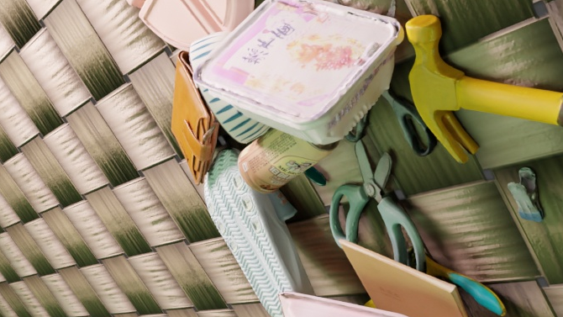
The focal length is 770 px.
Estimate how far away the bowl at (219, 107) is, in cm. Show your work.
Edge pixels: (199, 38), (250, 143)
Actual size ≈ 12.1 cm
Size in the image = √((250 - 199)² + (143 - 38)²) = 117 px
Depth = focal length × actual size / size in the image = 770 × 12.1 / 117 = 79.6 cm
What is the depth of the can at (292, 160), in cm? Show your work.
Edge pixels: (261, 192), (335, 144)
Actual size ≈ 9.6 cm
Size in the image = √((335 - 261)² + (192 - 144)²) = 88 px
Depth = focal length × actual size / size in the image = 770 × 9.6 / 88 = 84.0 cm
